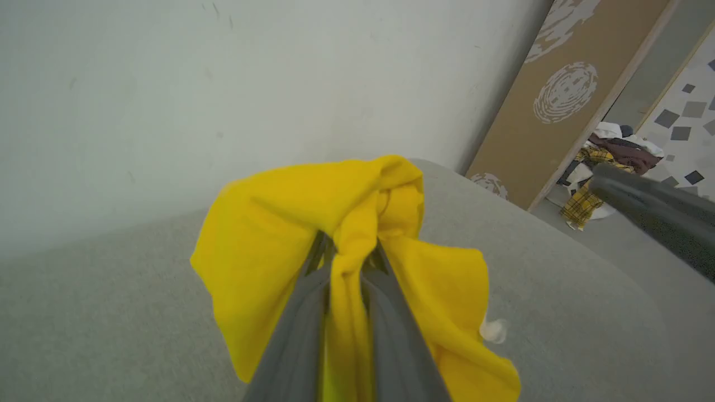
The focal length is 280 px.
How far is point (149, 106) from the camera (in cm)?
33.9
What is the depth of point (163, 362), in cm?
19.1
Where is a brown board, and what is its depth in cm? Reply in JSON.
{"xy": [564, 95], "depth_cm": 72.8}
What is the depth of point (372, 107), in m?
0.58
